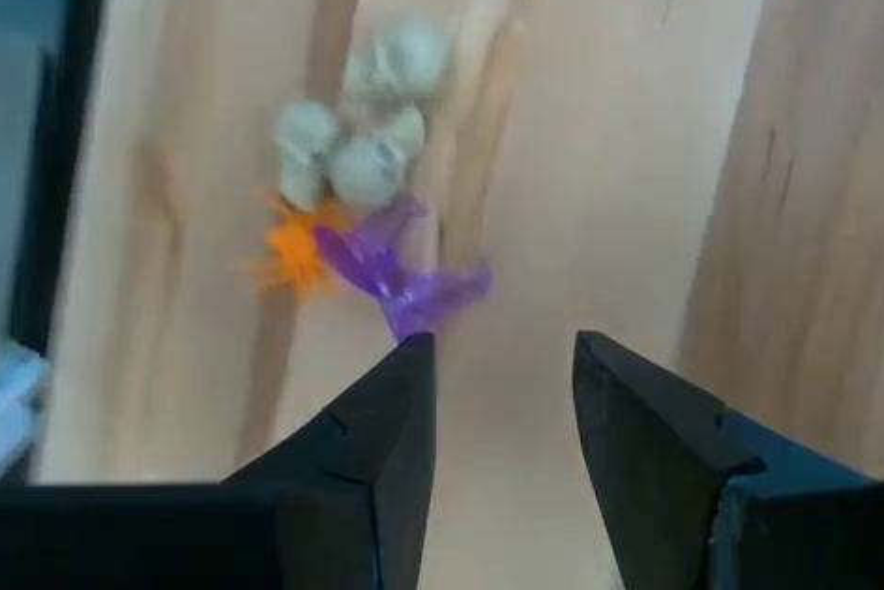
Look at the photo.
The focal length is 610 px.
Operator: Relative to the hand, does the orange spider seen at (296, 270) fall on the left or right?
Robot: To center on the orange spider seen at (296, 270), the arm must translate left.
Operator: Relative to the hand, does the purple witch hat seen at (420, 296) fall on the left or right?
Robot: To center on the purple witch hat seen at (420, 296), the arm must translate left.
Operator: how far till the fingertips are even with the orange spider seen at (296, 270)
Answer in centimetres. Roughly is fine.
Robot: The orange spider seen at (296, 270) lies ahead of the gripper tips, along the gripper axis, by 4 cm.
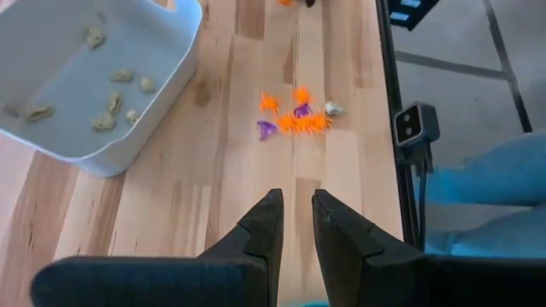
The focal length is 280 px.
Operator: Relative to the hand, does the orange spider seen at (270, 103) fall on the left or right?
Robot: To center on the orange spider seen at (270, 103), the arm must translate left.
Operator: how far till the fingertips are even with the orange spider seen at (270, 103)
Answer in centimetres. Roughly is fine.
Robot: The orange spider seen at (270, 103) lies ahead of the gripper tips, along the gripper axis, by 25 cm.
